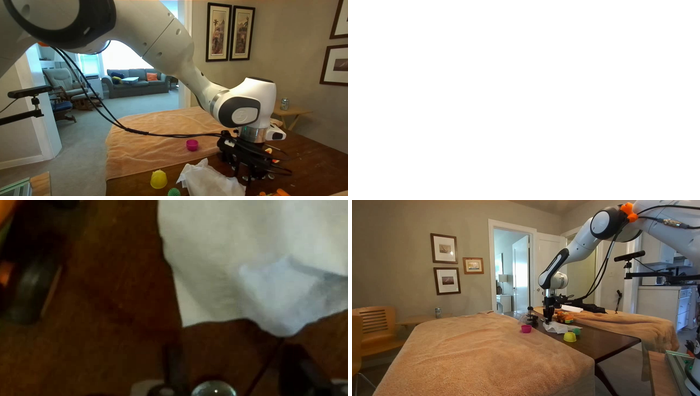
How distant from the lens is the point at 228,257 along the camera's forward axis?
14.7 centimetres

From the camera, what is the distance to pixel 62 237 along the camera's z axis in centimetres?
15.7

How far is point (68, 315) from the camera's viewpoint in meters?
0.167

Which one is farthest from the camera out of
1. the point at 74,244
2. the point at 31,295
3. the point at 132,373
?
the point at 132,373

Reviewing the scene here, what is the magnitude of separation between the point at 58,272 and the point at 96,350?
0.143 feet

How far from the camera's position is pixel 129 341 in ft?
0.567

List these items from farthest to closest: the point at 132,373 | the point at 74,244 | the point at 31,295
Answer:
the point at 132,373 > the point at 74,244 > the point at 31,295

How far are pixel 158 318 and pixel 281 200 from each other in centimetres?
6.4

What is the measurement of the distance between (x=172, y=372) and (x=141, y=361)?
0.038 meters

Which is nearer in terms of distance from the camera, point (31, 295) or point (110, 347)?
point (31, 295)

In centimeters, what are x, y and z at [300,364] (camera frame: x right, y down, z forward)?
(4.3, 2.3, 14.6)

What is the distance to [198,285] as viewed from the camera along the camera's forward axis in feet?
0.520

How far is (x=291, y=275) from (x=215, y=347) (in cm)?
4.4

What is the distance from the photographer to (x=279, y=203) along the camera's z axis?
0.482ft

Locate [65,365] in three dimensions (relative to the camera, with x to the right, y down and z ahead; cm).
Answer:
(-4.5, 2.8, 17.4)

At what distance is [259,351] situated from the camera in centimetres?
17.9

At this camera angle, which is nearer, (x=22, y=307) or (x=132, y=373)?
(x=22, y=307)

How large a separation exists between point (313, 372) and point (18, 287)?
100 millimetres

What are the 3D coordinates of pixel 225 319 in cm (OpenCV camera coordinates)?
(2.0, 0.9, 16.9)

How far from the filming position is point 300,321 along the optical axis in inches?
6.41

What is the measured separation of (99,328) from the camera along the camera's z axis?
0.170 m

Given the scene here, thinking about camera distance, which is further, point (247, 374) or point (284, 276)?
point (247, 374)
